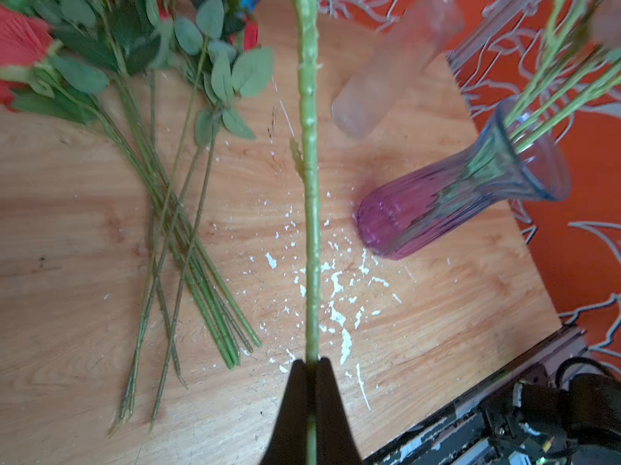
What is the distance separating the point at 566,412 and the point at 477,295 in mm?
176

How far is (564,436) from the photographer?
1.267 ft

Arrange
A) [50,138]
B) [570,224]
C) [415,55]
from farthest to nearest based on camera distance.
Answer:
[570,224], [415,55], [50,138]

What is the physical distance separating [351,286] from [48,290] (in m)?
0.322

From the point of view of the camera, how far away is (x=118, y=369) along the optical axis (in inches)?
9.28

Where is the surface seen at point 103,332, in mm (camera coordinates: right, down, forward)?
(-188, 85, 238)

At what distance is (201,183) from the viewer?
319mm

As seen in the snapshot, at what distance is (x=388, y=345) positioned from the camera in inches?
14.46

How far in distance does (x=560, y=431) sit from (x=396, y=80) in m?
0.527

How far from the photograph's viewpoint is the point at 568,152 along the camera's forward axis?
59.4 cm

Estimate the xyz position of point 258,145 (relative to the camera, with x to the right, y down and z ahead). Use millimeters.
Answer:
(-74, -118, 371)

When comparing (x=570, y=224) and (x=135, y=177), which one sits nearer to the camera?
(x=135, y=177)

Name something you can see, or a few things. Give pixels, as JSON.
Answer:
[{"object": "clear glass cylinder", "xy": [385, 68]}]

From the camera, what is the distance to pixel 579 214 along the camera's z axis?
1.935ft

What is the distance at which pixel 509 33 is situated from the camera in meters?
0.667

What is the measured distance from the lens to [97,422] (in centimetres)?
22.0

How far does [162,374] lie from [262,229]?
17.3cm

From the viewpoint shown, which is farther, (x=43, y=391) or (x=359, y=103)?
(x=359, y=103)
